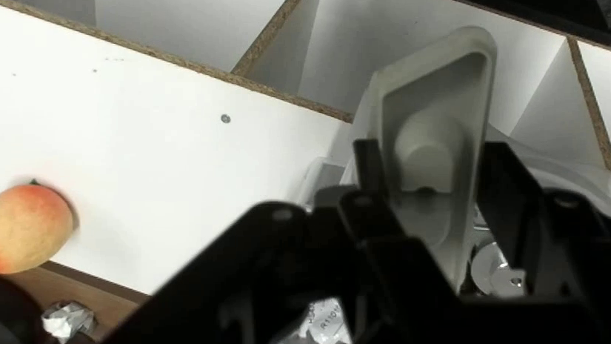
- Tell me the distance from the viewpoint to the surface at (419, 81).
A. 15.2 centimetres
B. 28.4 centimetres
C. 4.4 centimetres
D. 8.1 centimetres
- A
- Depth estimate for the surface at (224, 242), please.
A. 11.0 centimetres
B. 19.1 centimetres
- A
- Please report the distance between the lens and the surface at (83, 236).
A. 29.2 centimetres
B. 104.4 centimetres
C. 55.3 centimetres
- C
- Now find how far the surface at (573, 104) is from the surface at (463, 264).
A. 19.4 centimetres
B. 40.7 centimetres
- B
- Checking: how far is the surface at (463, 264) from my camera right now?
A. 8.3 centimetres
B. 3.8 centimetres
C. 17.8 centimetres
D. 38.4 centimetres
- C
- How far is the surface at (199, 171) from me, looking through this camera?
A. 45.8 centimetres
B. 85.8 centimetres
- A
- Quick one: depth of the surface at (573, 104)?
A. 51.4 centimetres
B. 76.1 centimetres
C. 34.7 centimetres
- A
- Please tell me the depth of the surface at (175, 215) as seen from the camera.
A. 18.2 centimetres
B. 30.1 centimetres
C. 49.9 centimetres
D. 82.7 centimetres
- C
